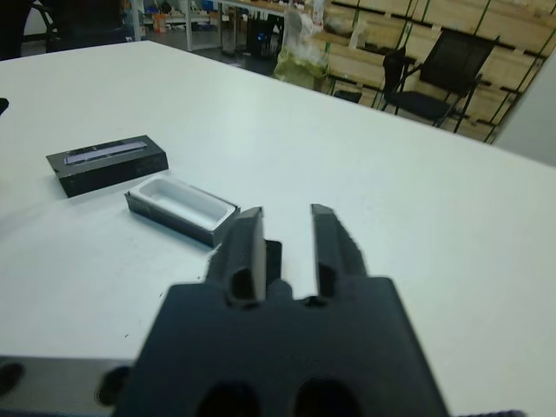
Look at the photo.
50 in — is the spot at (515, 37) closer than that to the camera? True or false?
False.
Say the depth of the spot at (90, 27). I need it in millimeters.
1524 mm.
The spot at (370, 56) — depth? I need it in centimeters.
228.0 cm.
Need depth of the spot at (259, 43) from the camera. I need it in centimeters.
344.8 cm.
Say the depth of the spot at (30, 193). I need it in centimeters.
26.9 cm.
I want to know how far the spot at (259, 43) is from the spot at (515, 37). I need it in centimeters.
281.7 cm.
